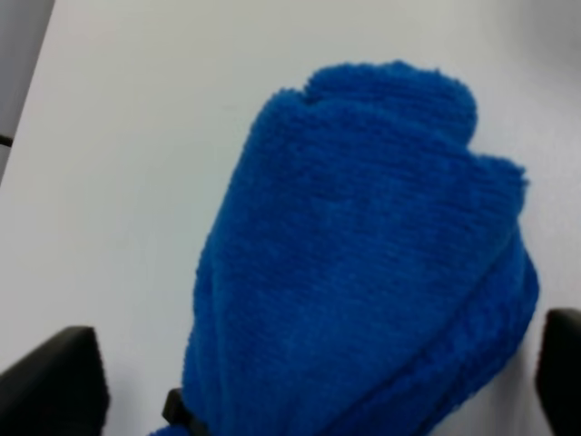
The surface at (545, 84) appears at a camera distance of 14.2 cm.
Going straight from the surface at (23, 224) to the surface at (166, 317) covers 7.3 cm.
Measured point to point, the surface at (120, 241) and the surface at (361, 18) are 10.8 cm apart.
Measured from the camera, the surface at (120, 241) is 19.1 cm away.
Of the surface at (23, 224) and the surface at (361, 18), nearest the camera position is the surface at (361, 18).
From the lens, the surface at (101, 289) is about 19.0 cm away.
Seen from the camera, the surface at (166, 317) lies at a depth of 17.9 cm.
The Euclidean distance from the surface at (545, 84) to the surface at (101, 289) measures 15.0 cm.
